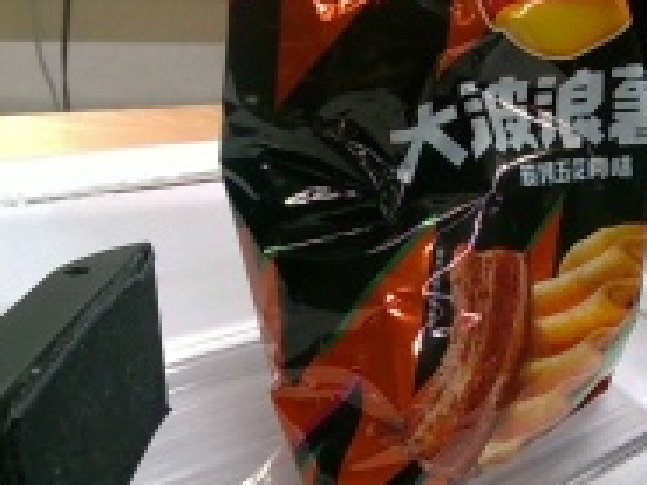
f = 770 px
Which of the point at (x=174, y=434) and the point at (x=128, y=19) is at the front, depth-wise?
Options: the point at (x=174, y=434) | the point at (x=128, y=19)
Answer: the point at (x=174, y=434)
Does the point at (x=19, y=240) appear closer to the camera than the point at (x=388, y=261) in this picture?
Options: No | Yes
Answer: No
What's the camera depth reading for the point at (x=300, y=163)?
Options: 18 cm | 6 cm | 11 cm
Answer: 18 cm
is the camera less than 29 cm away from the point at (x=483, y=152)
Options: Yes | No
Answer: Yes
